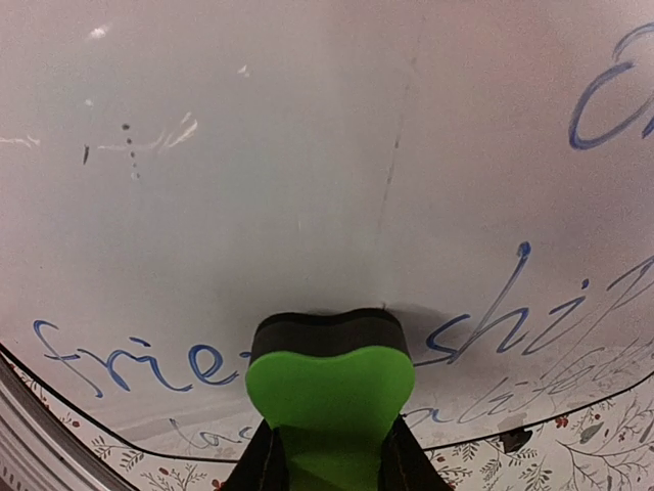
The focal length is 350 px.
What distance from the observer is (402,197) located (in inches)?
2.59

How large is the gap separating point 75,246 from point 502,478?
12.92 inches

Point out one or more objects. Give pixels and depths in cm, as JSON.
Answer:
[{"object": "blue handwriting", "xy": [118, 377], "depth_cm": 11.0}, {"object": "green eraser", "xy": [329, 384], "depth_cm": 7.2}]

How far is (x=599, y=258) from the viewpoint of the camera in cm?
8.2

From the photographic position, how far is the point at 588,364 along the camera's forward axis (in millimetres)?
136

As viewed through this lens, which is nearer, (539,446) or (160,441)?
(160,441)

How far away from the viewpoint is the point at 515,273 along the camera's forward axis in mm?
82

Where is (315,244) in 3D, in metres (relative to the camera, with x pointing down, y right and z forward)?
(0.000, -0.003, 0.072)

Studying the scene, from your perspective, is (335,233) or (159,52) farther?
(335,233)

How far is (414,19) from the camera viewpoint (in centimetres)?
4.5

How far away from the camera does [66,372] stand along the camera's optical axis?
0.11 m

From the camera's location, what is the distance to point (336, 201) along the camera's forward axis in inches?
2.58

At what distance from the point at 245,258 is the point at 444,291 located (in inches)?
1.92

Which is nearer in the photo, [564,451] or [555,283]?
[555,283]

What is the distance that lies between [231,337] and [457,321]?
0.210 ft

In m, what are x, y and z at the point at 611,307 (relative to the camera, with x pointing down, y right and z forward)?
(0.024, 0.108, 0.101)

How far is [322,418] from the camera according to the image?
7.5 centimetres

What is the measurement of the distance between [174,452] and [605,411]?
370 millimetres
